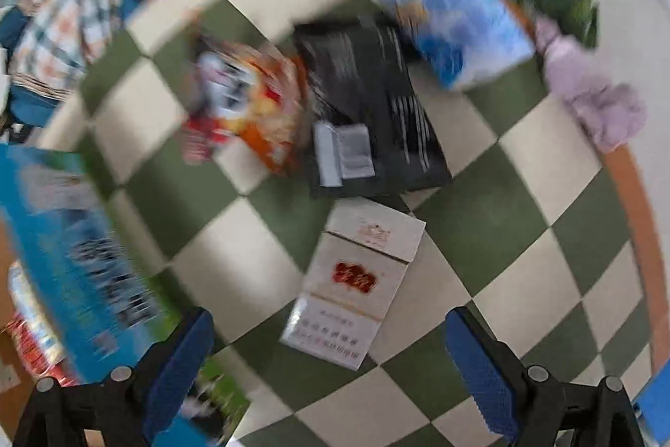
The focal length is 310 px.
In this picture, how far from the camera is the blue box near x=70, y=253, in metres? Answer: Maybe 0.153 m.
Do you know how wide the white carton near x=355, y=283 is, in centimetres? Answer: Approximately 5.7 cm.
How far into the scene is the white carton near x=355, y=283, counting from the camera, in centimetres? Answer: Around 18.7 cm.
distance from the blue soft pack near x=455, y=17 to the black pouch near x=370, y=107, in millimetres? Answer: About 78 mm, straight-line.
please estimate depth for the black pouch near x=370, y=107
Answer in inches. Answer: Close to 6.8 in.
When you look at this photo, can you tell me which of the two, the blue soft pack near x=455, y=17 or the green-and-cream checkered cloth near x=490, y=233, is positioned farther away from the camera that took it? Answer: The green-and-cream checkered cloth sits farther back.
